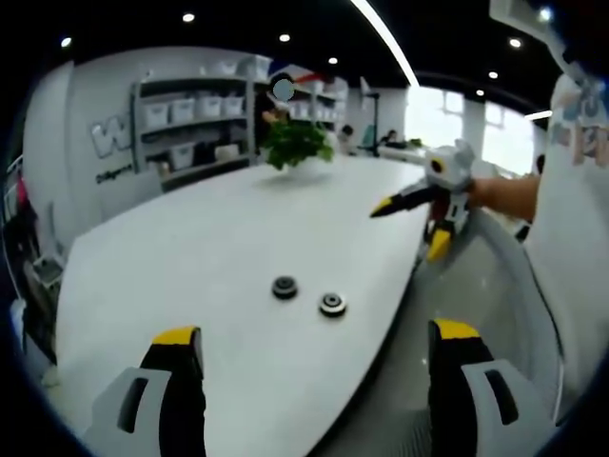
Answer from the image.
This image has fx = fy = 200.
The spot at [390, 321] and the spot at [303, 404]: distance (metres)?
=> 0.180
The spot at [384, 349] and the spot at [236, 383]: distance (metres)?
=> 0.221
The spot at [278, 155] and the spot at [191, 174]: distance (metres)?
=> 2.053
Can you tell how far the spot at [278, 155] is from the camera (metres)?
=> 0.875
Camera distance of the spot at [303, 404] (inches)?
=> 6.8
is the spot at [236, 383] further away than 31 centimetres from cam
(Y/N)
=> N
